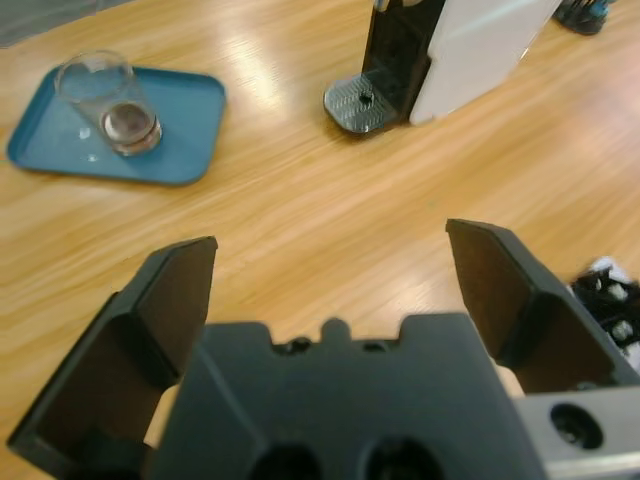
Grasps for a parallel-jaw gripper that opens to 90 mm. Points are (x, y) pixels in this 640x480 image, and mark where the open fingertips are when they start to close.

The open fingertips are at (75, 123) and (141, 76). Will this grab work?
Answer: Yes

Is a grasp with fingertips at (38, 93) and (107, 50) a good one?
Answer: No

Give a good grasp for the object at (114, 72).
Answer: [[72, 121], [148, 83]]

